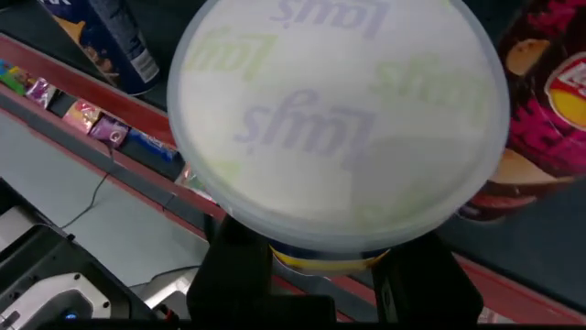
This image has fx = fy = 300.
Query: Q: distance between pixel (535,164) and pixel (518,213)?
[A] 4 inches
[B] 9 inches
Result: A
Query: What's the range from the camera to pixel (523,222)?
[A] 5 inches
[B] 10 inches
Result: B
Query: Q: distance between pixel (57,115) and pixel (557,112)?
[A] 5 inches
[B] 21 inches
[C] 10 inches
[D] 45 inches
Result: D
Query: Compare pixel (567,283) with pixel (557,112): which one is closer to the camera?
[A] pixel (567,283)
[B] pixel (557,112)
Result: B
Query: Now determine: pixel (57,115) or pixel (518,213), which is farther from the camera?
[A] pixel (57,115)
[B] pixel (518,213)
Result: A
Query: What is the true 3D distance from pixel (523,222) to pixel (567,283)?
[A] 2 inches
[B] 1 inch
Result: A
